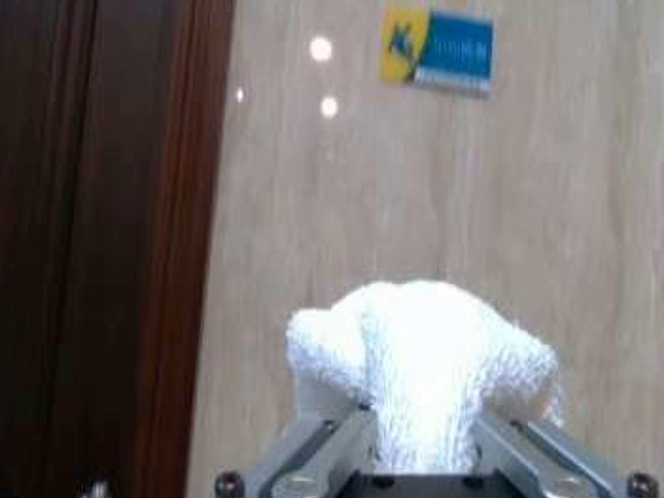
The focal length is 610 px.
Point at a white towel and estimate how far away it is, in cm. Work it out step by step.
Location: (420, 353)
Endpoints: (294, 376), (557, 376)
Apparent size = 557 - 294 = 263 px
Actual size: about 8.6 cm
Depth = focal length * actual size / apparent size = 610 * 8.6 / 263 = 19.9 cm
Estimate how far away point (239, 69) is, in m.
0.652
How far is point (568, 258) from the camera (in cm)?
66.4
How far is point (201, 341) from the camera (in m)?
0.611
